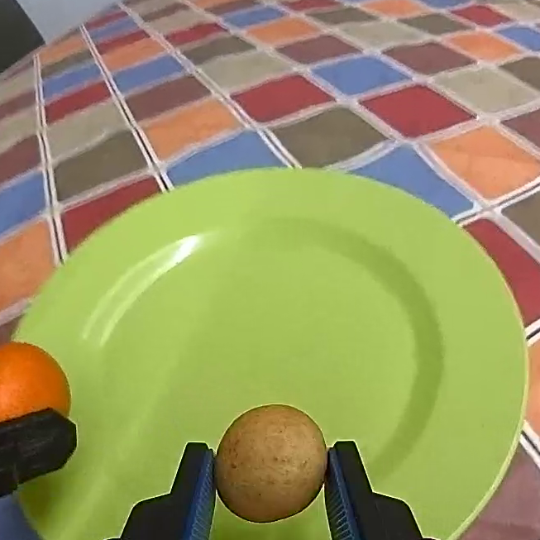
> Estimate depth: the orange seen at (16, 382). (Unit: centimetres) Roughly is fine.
Approx. 13 centimetres.
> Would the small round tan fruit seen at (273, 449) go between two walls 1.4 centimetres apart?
No.
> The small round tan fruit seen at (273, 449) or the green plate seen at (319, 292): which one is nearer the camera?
The small round tan fruit.
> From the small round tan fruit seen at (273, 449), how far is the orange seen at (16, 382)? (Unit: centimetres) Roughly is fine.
Approx. 8 centimetres.
